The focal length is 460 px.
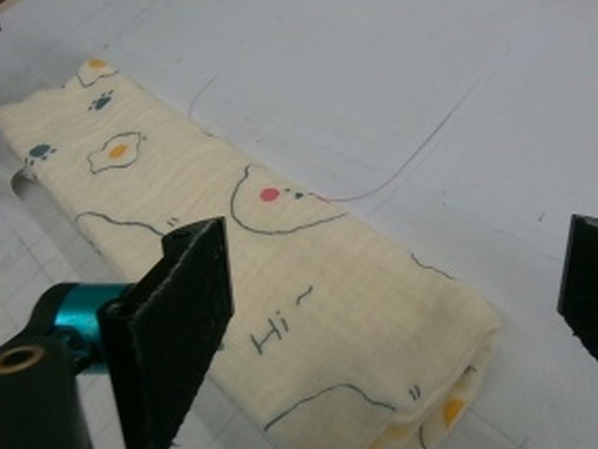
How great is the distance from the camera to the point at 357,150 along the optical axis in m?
0.207

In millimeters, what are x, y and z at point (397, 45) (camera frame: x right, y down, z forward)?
(52, -95, 237)

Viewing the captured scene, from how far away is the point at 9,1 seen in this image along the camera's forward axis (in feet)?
1.571

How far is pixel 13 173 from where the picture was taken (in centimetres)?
27.1

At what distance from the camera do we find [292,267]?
158 millimetres

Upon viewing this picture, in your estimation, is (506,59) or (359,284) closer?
(359,284)

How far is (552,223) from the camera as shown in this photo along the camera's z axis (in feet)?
0.512

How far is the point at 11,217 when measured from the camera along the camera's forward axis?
270 mm

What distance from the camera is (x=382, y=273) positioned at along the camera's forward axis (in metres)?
0.147

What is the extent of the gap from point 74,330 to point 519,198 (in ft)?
0.501

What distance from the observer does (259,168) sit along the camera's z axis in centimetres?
19.4

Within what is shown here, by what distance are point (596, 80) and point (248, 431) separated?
0.197m

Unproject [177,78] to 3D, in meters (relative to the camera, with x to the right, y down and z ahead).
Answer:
(-0.075, -0.091, 0.292)

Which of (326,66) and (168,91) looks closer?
(326,66)

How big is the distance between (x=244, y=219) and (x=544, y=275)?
0.110 meters

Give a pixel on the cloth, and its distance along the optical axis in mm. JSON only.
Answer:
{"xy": [324, 322], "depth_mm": 142}

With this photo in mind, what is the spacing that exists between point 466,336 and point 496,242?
0.050 metres

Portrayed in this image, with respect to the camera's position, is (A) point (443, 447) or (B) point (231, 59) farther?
(B) point (231, 59)
